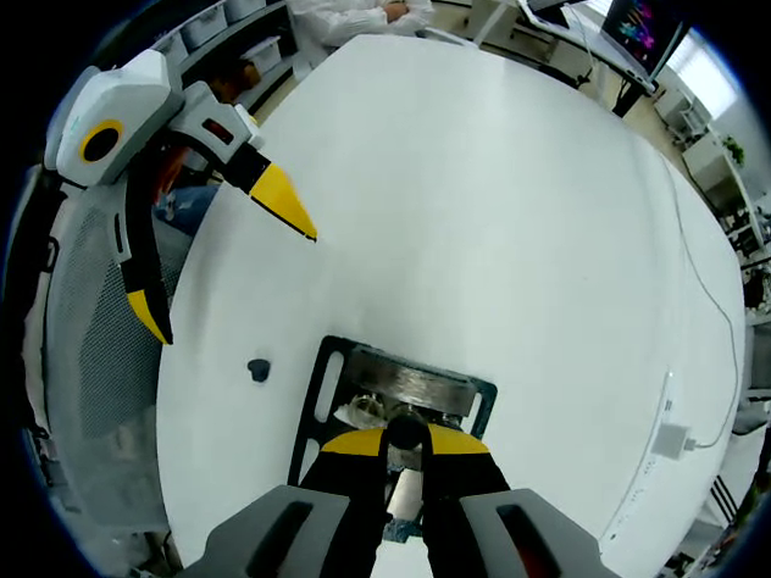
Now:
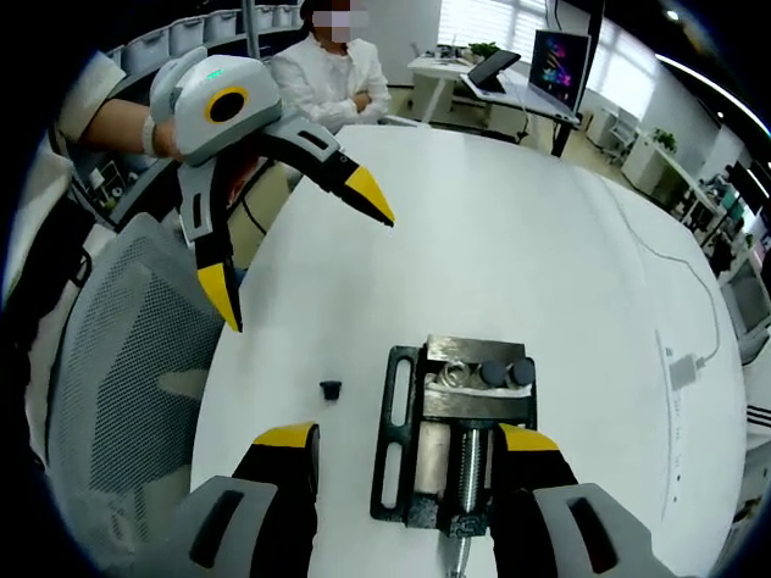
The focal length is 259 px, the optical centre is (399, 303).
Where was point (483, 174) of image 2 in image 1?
[518, 112]
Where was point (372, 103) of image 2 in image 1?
[409, 13]
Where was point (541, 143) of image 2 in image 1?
[603, 96]
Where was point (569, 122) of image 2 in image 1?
[642, 85]
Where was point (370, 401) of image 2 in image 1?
[296, 390]
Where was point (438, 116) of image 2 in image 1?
[494, 39]
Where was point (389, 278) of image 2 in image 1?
[346, 240]
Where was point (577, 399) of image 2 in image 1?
[538, 441]
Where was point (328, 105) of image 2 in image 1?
[351, 13]
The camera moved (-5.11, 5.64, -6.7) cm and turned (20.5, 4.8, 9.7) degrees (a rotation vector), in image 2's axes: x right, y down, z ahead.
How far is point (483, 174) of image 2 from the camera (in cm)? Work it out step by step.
Match in image 1: (518, 112)
Lens distortion: too large to triangulate
Depth ~ 38.2 cm
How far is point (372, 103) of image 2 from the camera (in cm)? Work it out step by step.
Match in image 1: (409, 13)
Lens distortion: too large to triangulate
Depth ~ 74.8 cm
